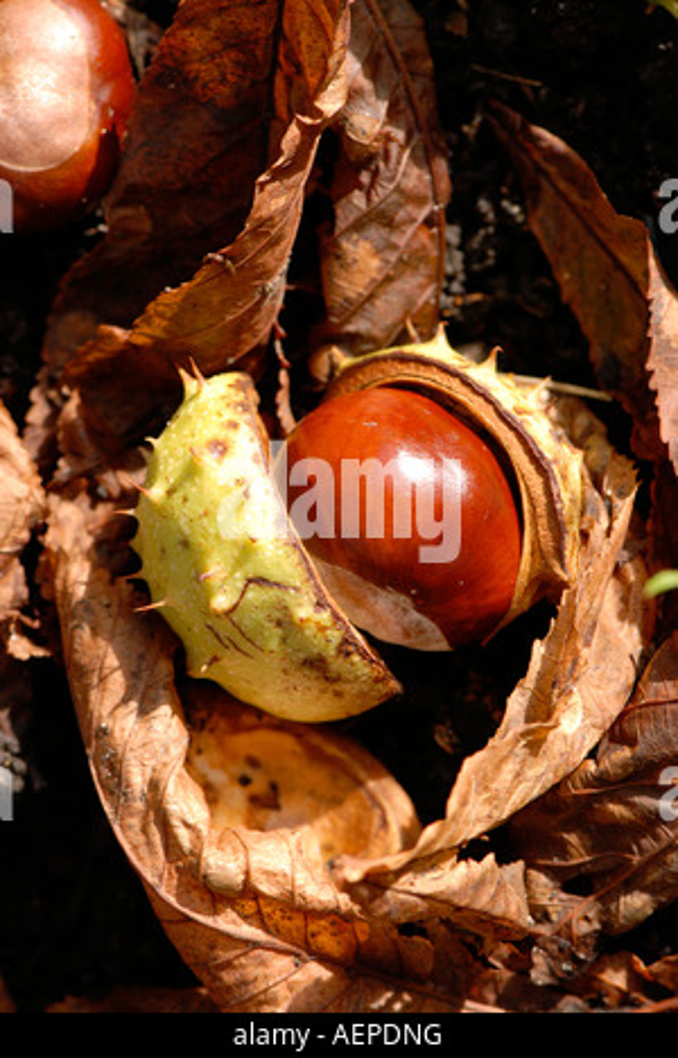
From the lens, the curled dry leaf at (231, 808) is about 20.8 cm away.
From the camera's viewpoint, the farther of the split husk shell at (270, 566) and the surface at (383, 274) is the surface at (383, 274).
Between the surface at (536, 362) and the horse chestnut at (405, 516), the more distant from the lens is the surface at (536, 362).
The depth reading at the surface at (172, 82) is 20.9 cm.
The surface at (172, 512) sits 18.9 cm from the camera.
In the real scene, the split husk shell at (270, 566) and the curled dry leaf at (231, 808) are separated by 4.0 cm, point to point.
